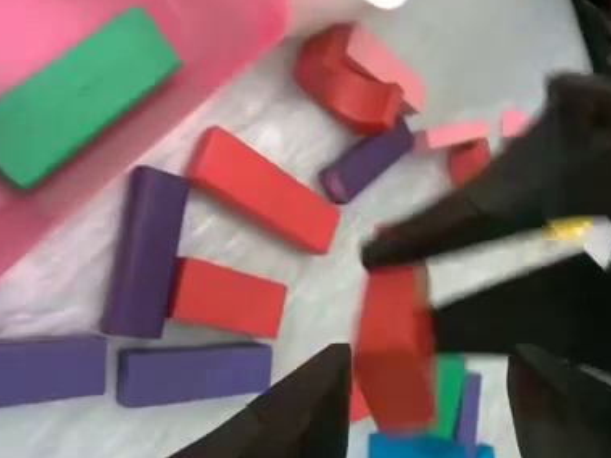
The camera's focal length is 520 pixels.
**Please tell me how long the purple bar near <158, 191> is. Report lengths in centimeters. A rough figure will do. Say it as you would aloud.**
seven centimetres

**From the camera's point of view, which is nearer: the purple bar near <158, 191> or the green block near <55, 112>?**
the green block

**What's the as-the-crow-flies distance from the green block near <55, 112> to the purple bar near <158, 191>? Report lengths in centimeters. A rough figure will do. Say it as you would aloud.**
five centimetres

